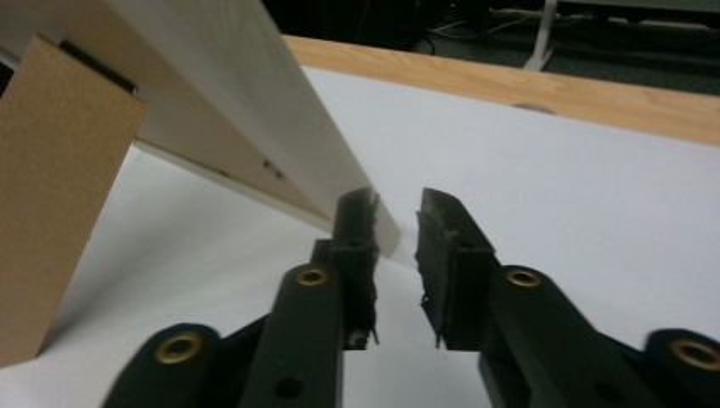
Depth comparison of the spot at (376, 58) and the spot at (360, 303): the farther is the spot at (376, 58).
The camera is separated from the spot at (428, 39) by 176.5 centimetres.
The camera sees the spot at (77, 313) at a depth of 21.5 centimetres.
